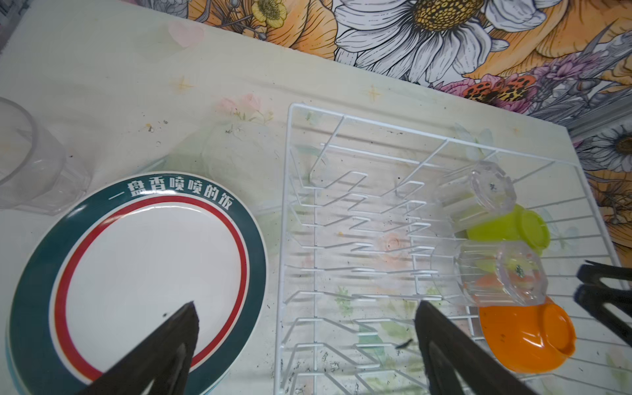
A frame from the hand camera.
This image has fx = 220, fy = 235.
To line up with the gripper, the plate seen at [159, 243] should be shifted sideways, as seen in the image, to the right.
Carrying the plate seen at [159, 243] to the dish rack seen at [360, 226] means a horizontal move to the right in the frame.
